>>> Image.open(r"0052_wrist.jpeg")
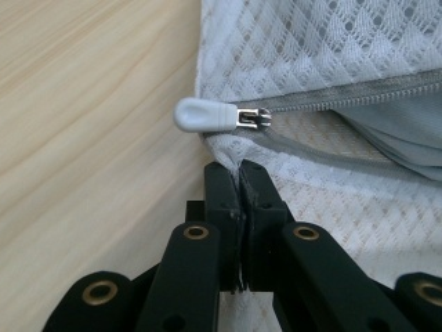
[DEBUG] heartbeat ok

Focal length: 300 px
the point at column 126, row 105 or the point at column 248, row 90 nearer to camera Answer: The point at column 248, row 90.
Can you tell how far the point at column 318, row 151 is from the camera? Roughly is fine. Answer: 0.13 m.
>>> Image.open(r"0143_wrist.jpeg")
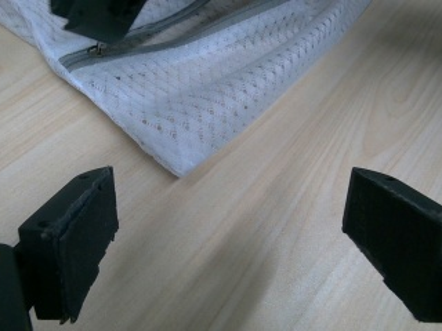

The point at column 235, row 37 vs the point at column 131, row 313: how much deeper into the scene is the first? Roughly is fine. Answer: 0.08 m.
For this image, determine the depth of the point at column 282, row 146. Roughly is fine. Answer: 0.15 m.
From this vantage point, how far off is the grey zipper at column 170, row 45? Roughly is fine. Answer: 0.17 m.
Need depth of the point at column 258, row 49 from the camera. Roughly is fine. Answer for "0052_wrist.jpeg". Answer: 0.11 m.
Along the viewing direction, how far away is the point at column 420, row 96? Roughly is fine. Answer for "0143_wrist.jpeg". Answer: 0.20 m.
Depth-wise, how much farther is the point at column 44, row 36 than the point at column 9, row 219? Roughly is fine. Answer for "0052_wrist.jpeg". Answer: 0.04 m.
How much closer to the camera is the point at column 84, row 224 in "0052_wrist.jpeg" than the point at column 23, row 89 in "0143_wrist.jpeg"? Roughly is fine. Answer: 0.03 m.
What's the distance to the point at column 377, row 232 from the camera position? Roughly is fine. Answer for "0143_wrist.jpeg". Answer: 0.08 m.
